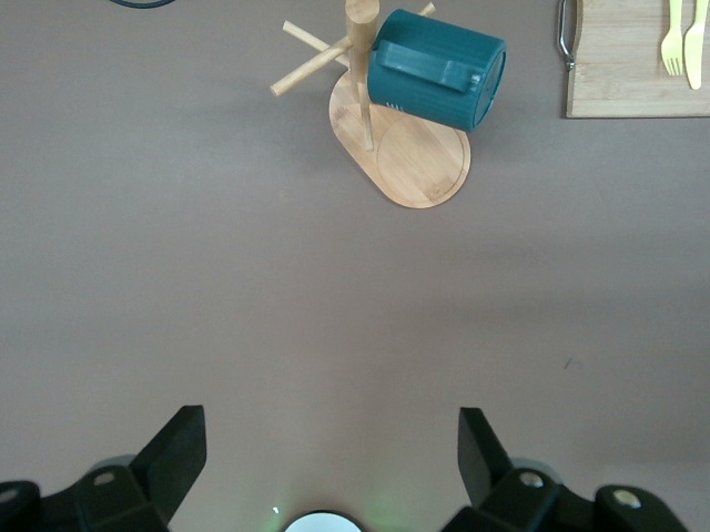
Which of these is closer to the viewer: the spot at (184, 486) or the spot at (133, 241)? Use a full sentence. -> For the spot at (184, 486) versus the spot at (133, 241), closer to the camera is the spot at (184, 486).
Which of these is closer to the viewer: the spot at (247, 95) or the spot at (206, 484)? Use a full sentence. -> For the spot at (247, 95) versus the spot at (206, 484), closer to the camera is the spot at (247, 95).
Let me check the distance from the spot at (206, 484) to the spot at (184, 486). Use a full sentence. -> A straight line from the spot at (206, 484) to the spot at (184, 486) would be 25.7 in long.
